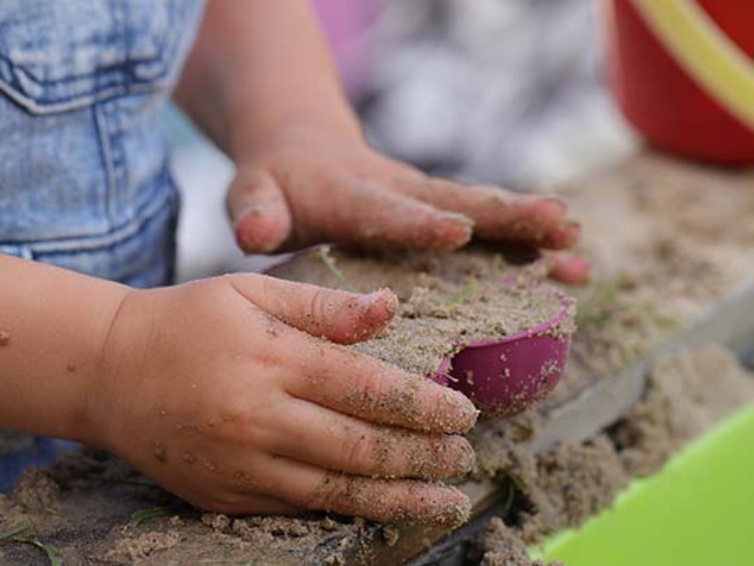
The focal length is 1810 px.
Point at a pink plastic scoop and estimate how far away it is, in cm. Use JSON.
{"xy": [511, 365], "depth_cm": 51.0}
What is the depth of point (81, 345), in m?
0.490
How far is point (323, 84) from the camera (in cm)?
67.0
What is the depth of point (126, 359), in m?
0.483
